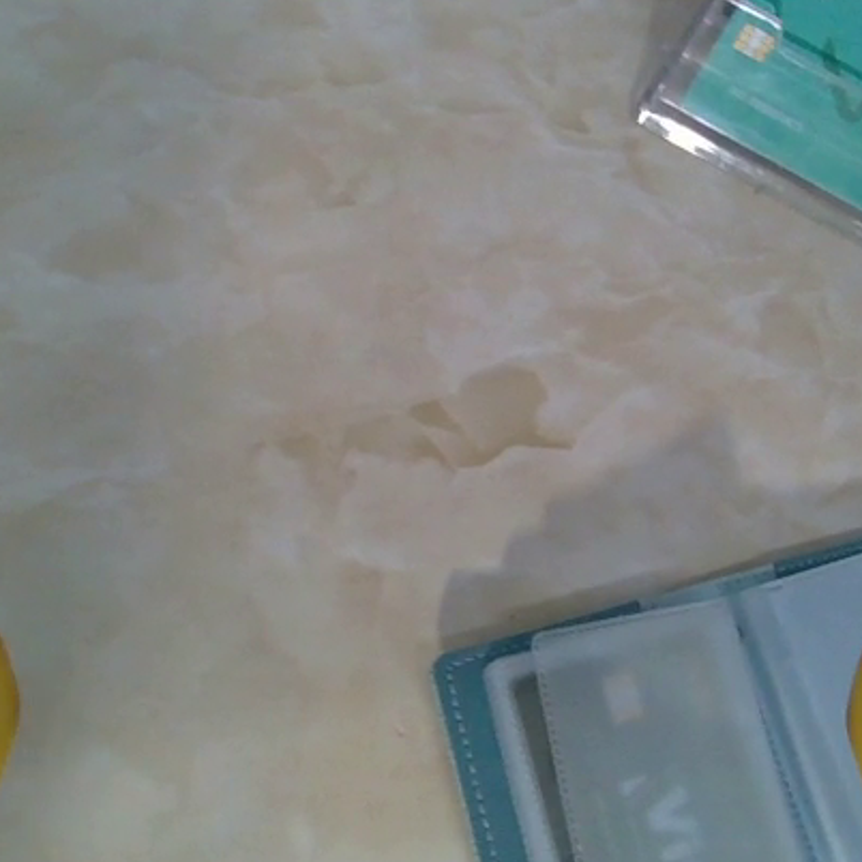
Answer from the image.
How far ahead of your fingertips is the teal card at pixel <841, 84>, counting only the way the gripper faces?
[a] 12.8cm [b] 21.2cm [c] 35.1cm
[b] 21.2cm
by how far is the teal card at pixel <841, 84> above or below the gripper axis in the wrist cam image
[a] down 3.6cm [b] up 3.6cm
[b] up 3.6cm
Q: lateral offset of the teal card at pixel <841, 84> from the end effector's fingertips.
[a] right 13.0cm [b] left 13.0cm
[a] right 13.0cm
